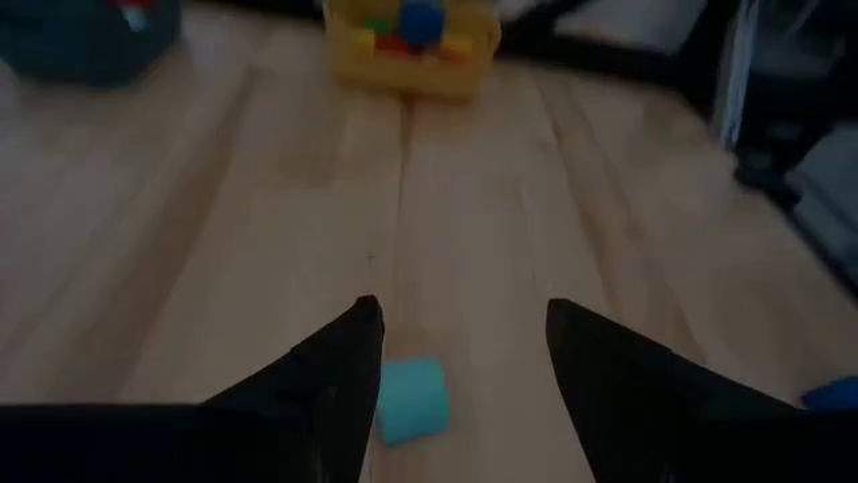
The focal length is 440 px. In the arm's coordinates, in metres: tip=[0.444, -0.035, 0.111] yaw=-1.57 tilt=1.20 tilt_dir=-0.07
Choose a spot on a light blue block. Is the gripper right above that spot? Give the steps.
Light blue block: pixel (412, 393)
Going straight down, the gripper lands at: (412, 478)
Gap right in the image ≈ -0.004 m
Gap up in the image ≈ 0.027 m
Image right, in the arm's axes = (cos(yaw), sin(yaw)) = (cos(-1.57), sin(-1.57)) = (0.001, -1.000)
Image up, in the arm's axes = (-sin(yaw), cos(yaw)) = (1.000, 0.001)
Move = gap right × image right + gap up × image up = -0.004 × (0.001, -1.000) + 0.027 × (1.000, 0.001) = (0.027, 0.004) m
New position = tip + move = (0.444, -0.035) + (0.027, 0.004) = (0.471, -0.031) m
Length of the move = √(0.027² + 0.004²) = 0.027 m
Lined up (within 0.02 m)? 0.027 ≥ 0.02, so no
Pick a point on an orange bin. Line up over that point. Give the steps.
Orange bin: pixel (421, 74)
Going straight down, the gripper lands at: (412, 478)
Gap right in the image ≈ -0.010 m (measured in the arm's xy plane; from this camera angle, the point appears right of the landing spot)
Gap up in the image ≈ 0.309 m
Image right, in the arm's axes = (cos(yaw), sin(yaw)) = (cos(-1.57), sin(-1.57)) = (0.001, -1.000)
Image up, in the arm's axes = (-sin(yaw), cos(yaw)) = (1.000, 0.001)
Move = gap right × image right + gap up × image up = -0.010 × (0.001, -1.000) + 0.309 × (1.000, 0.001) = (0.309, 0.010) m
New position = tip + move = (0.444, -0.035) + (0.309, 0.010) = (0.753, -0.025) m
Length of the move = √(0.309² + 0.010²) = 0.309 m
Lined up before moving (within 0.02 m)? 0.309 ≥ 0.02, so no
